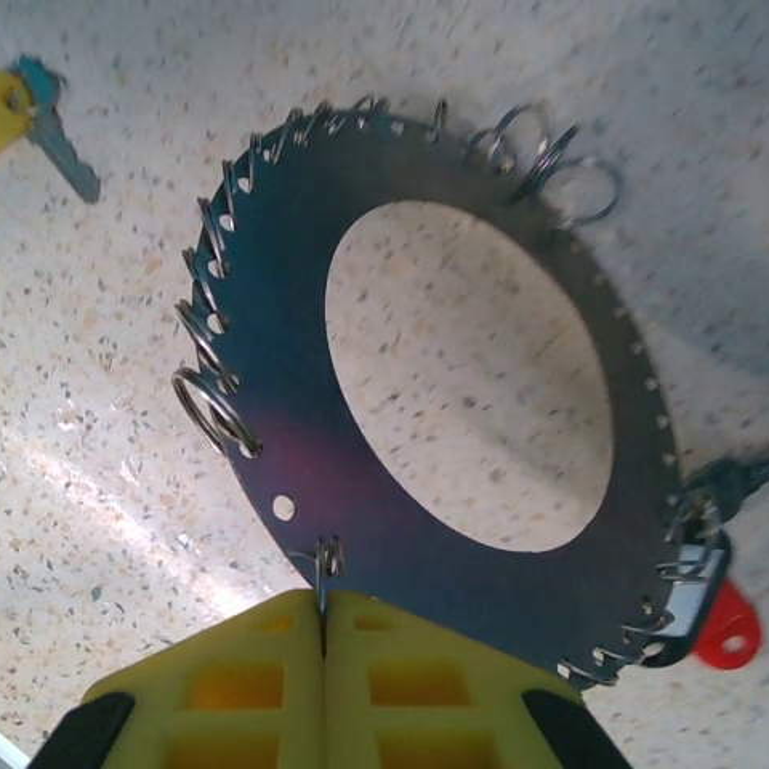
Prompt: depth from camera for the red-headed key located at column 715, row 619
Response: 0.19 m

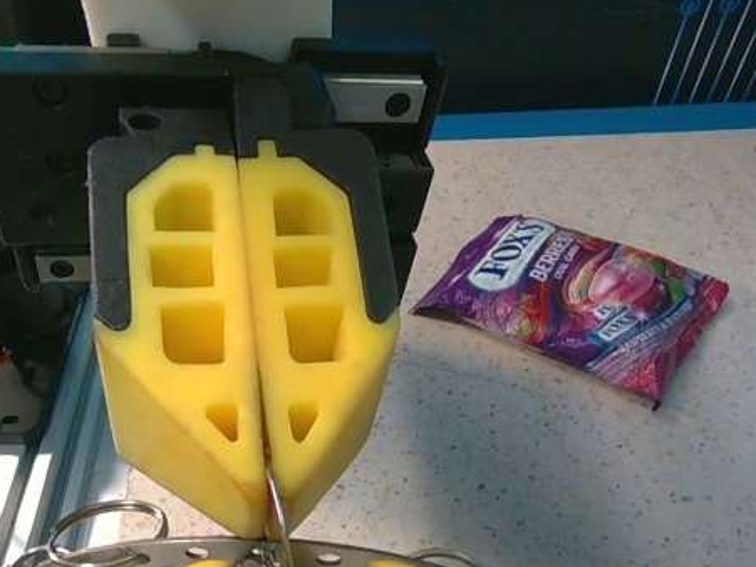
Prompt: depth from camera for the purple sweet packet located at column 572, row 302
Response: 0.41 m

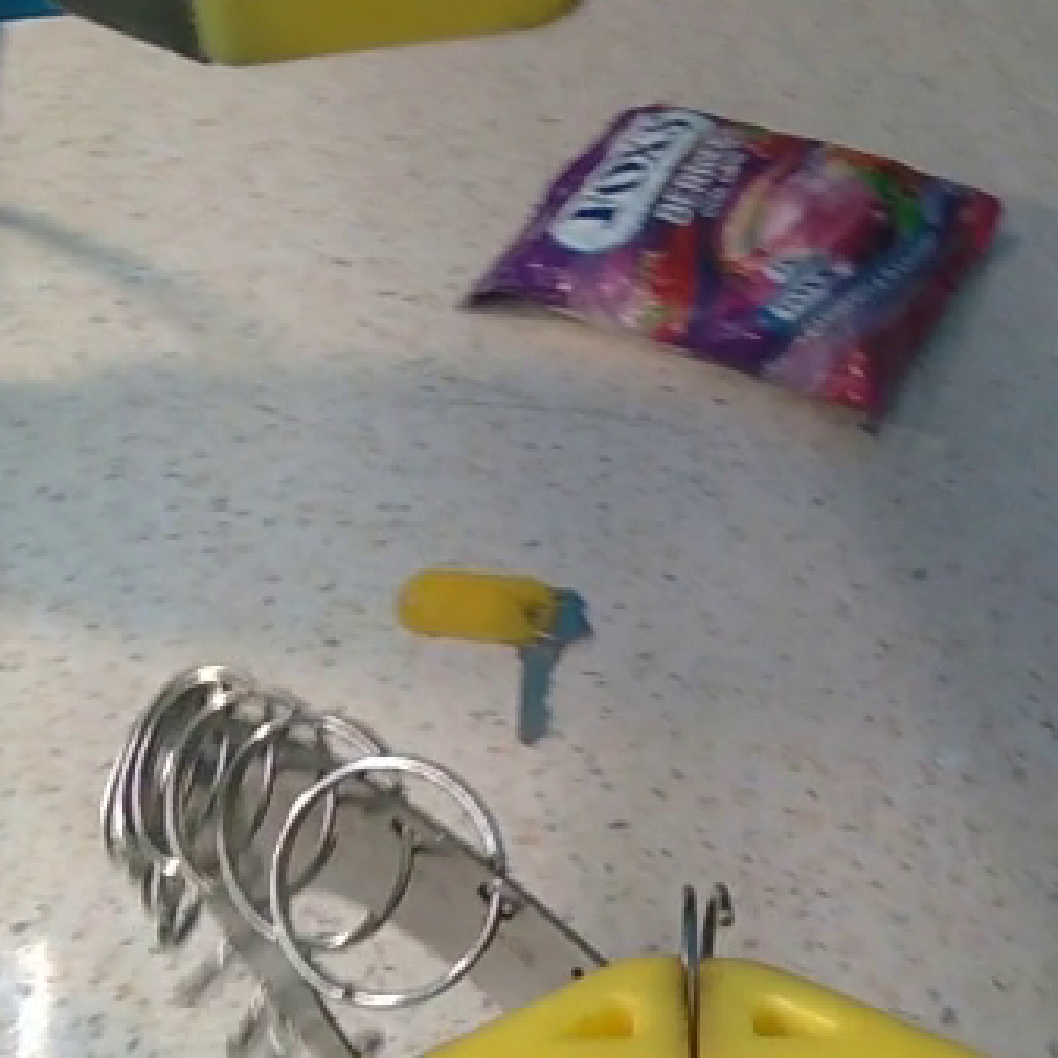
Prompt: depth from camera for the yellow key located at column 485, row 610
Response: 0.37 m

